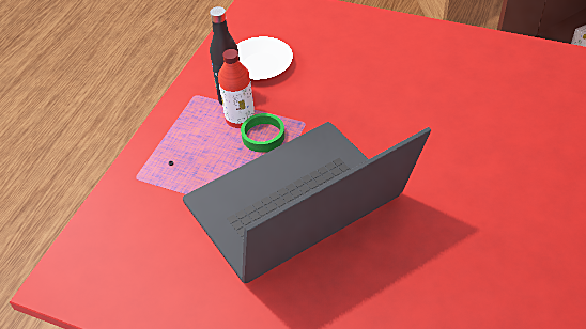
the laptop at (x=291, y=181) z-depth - 139 centimetres.
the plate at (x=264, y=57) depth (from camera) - 166 centimetres.
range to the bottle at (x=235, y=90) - 143 centimetres.
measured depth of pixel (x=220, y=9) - 141 centimetres.
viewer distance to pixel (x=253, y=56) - 166 centimetres.
